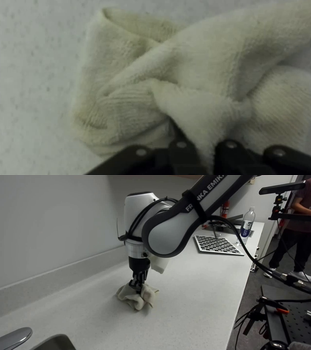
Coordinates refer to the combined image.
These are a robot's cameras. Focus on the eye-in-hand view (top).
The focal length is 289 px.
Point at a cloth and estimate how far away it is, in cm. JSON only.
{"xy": [204, 59], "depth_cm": 13.8}
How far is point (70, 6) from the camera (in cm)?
16.5
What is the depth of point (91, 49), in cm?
15.6
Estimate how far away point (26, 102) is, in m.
0.191
